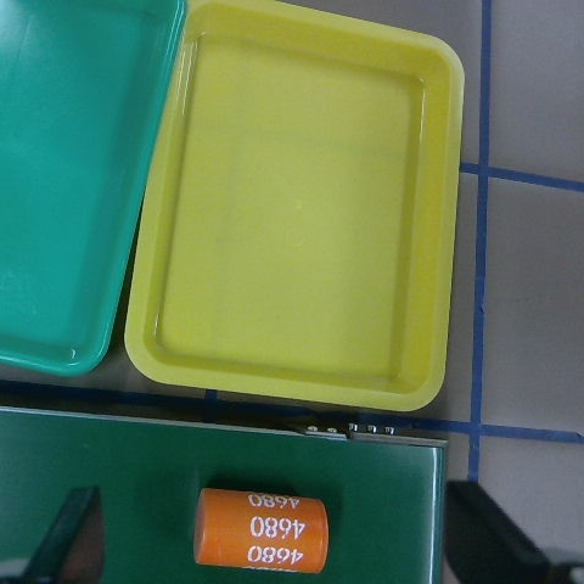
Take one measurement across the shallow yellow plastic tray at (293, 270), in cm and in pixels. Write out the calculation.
Actual size ≈ 25.8 cm
Opposite edges: (148, 182), (454, 221)
Size in the image = √((454 − 148)² + (221 − 182)²) = 308 px
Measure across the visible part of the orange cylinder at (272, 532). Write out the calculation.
Actual size ≈ 8.3 cm
Opposite edges: (196, 525), (327, 537)
Size in the image = √((327 − 196)² + (537 − 525)²) = 132 px
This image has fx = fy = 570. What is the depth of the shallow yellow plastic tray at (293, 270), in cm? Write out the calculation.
Distance = focal length × actual size ÷ size in the image = 570 × 25.8 ÷ 308 = 47.7 cm
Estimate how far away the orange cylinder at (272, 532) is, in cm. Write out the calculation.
Distance = focal length × actual size ÷ size in the image = 570 × 8.3 ÷ 132 = 35.8 cm
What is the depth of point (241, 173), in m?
0.48
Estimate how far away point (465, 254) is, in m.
0.51
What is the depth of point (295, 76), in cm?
50.2
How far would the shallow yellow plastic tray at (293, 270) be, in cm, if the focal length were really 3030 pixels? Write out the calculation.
Distance = focal length × actual size ÷ size in the image = 3030 × 25.8 ÷ 308 = 253.8 cm
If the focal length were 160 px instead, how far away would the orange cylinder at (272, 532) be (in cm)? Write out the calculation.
Distance = focal length × actual size ÷ size in the image = 160 × 8.3 ÷ 132 = 10.1 cm
